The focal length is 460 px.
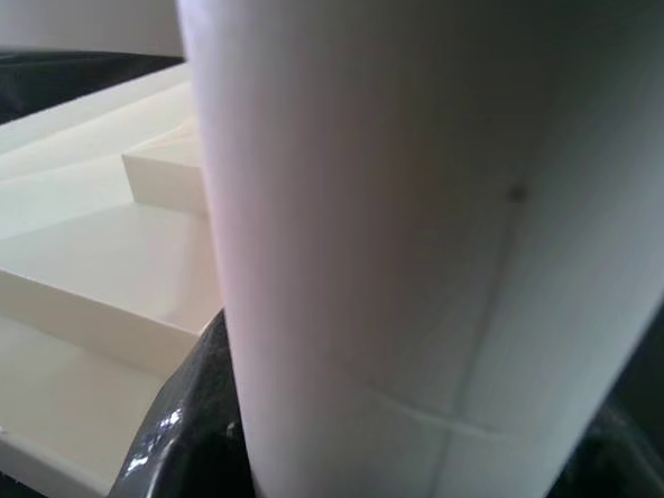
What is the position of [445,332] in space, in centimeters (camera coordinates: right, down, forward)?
(1.3, 1.0, 5.2)

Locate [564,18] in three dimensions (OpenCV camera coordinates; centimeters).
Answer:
(2.0, -2.0, 3.8)

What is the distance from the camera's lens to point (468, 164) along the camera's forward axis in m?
0.04

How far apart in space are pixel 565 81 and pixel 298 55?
0.082 feet

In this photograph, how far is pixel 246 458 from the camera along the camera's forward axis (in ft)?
0.20

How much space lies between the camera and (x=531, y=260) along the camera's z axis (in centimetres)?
4.8

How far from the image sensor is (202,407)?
5.9 cm

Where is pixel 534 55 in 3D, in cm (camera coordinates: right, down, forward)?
(1.8, -1.7, 4.0)

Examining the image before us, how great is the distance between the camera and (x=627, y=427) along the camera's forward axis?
0.06 metres

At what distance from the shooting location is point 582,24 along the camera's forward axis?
3.9 cm

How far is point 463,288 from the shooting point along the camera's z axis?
0.05 m

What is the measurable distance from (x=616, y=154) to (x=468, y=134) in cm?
1.6

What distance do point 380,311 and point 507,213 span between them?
0.02 meters

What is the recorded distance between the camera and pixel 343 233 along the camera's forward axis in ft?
0.16

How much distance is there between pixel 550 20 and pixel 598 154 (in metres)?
0.01

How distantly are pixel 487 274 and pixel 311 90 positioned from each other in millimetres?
26

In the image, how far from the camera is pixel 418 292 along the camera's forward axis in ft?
0.16

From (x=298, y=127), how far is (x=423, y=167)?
0.01 m
